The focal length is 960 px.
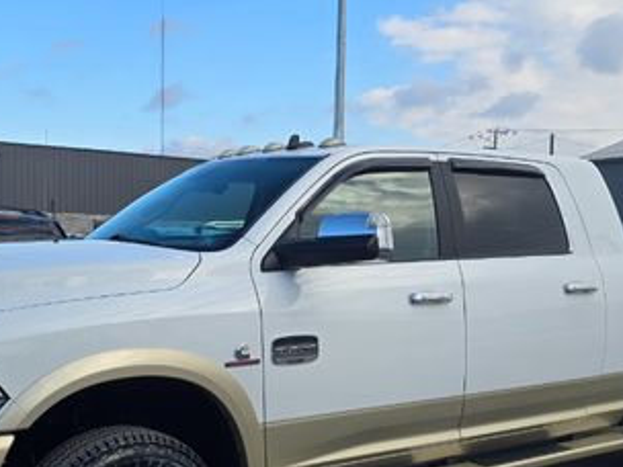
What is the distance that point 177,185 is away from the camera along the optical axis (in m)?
4.97

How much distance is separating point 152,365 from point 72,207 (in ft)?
109

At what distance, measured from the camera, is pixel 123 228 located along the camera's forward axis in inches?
182

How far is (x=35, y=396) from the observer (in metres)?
3.22

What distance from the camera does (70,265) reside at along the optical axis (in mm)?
3617

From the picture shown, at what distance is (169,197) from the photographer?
480 centimetres

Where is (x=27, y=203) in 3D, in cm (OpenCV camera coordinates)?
(-1034, -107, 3501)

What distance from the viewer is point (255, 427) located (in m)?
3.75

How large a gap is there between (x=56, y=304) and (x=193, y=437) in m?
0.96

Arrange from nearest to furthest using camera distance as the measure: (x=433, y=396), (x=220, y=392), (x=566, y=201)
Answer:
1. (x=220, y=392)
2. (x=433, y=396)
3. (x=566, y=201)

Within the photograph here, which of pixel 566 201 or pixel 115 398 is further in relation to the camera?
pixel 566 201

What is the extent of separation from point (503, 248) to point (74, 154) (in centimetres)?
3262

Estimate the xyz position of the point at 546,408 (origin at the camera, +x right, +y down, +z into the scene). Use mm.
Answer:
(1180, 883, 4841)

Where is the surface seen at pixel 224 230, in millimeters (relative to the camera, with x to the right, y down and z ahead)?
(-367, -11, 4055)

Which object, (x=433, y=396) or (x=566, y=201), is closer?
(x=433, y=396)

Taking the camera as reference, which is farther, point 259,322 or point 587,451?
point 587,451

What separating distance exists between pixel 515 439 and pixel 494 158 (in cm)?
142

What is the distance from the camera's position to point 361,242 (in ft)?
12.2

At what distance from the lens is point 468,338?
14.5 feet

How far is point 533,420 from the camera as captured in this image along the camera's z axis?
480 cm

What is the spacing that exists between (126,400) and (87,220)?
32803mm

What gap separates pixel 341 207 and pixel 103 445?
59.7 inches

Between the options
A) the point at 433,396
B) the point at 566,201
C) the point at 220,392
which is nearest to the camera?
the point at 220,392
